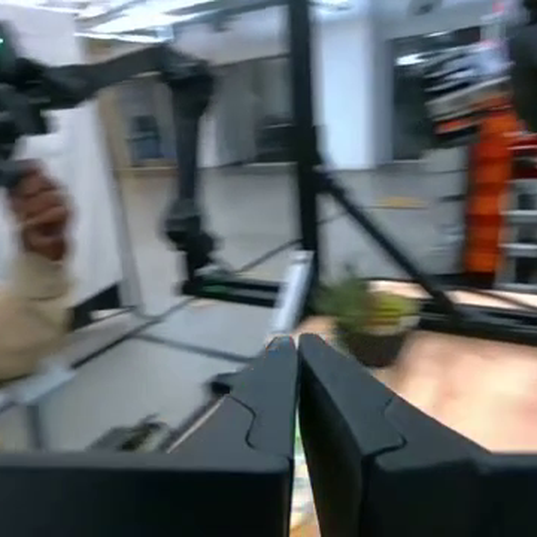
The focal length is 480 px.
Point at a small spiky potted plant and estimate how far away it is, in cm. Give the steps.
Location: (372, 313)
Edges: (318, 295), (405, 341)
Apparent size = sqrt((405 - 318)**2 + (341 - 295)**2) = 98 px
Actual size ~ 11.9 cm
Depth = focal length * actual size / apparent size = 480 * 11.9 / 98 = 58.3 cm
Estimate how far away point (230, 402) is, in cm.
7.2
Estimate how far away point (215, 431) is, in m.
0.063
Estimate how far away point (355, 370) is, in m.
0.083
